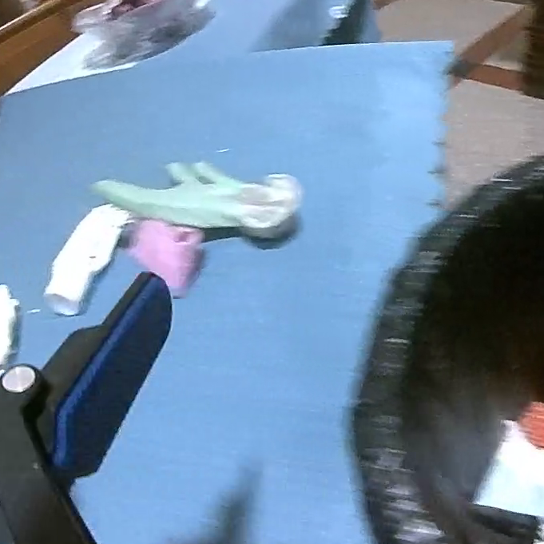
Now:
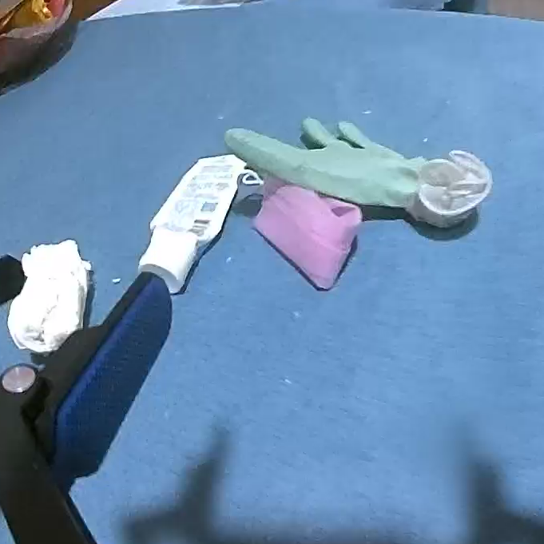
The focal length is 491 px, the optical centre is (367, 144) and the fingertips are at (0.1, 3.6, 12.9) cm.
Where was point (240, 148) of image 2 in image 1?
[105, 196]
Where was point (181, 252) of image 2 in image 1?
[78, 282]
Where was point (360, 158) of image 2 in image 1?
[200, 190]
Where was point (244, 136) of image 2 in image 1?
[105, 185]
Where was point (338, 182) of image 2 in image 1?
[180, 212]
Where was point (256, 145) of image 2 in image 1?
[115, 192]
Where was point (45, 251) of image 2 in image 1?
out of view
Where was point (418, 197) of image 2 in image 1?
[241, 217]
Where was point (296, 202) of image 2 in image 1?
[149, 232]
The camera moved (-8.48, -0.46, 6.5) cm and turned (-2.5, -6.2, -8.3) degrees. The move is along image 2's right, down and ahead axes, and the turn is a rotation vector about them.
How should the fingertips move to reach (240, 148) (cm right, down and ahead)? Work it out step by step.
In image 1: (105, 196)
Lens distortion: too large to triangulate
Estimated depth ~ 27.2 cm
Right of the camera ~ -7.2 cm
Down from the camera ~ 0.2 cm
Offset = (right, down, depth) - fingertips = (-7.2, 0.2, 27.2) - (0.1, 3.6, 12.9) = (-7.3, -3.4, 14.3) cm
Would the fingertips close on that exact spot? no
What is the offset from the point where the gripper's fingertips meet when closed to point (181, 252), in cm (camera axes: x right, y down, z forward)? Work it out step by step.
In image 1: (78, 282)
Lens distortion: too large to triangulate
Estimated depth ~ 25.9 cm
Right of the camera ~ -10.5 cm
Down from the camera ~ 6.1 cm
Offset = (right, down, depth) - fingertips = (-10.5, 6.1, 25.9) - (0.1, 3.6, 12.9) = (-10.6, 2.5, 13.0) cm
Would the fingertips close on that exact spot? no
